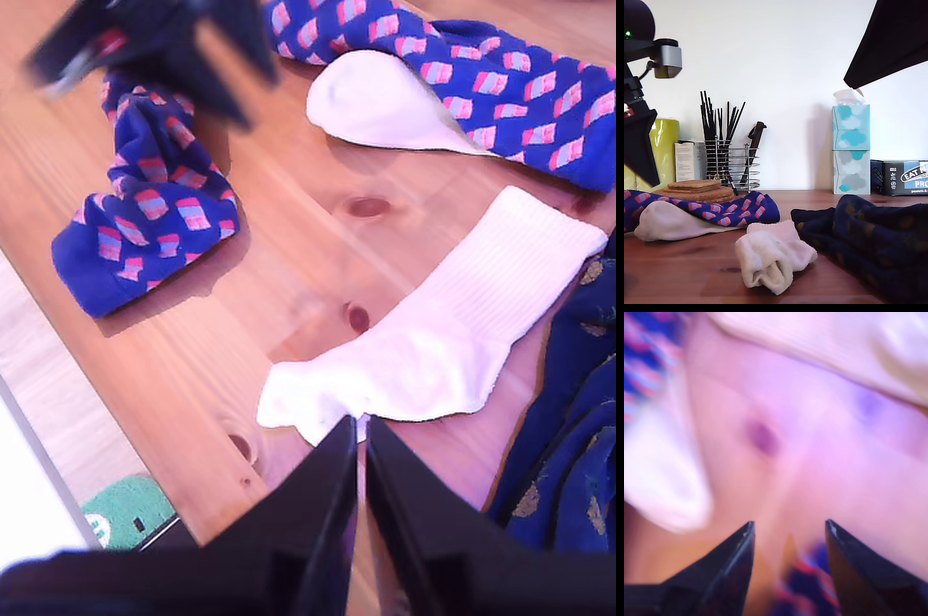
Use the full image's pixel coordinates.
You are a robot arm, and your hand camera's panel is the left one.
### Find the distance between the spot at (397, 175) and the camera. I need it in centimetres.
Its depth is about 39.3 centimetres.

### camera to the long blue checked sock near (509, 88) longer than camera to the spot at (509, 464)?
yes

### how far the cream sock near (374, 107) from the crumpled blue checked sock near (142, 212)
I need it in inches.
approx 6.5 inches

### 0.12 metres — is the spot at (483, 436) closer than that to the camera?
no

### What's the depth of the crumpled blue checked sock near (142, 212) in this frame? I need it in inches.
14.2 inches.

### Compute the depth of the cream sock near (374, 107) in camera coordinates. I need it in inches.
I'd say 15.4 inches.

